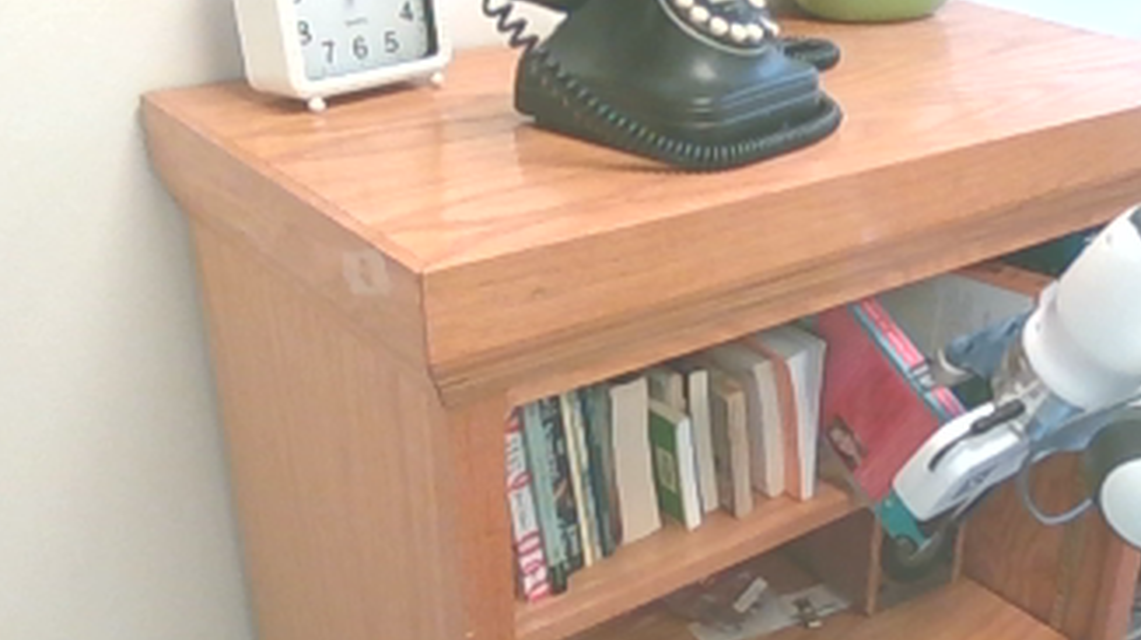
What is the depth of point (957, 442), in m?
0.903
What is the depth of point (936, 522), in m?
1.071
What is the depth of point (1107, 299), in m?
0.839
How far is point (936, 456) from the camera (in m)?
0.927
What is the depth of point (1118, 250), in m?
0.831
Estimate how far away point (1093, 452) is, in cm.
82.2
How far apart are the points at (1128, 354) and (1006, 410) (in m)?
0.097
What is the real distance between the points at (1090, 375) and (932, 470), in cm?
11.9
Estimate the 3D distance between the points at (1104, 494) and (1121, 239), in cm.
15.2
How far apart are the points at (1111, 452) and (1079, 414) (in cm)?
10.4
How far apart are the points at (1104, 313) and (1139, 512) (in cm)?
12.7
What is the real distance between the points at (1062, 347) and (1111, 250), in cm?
7.5
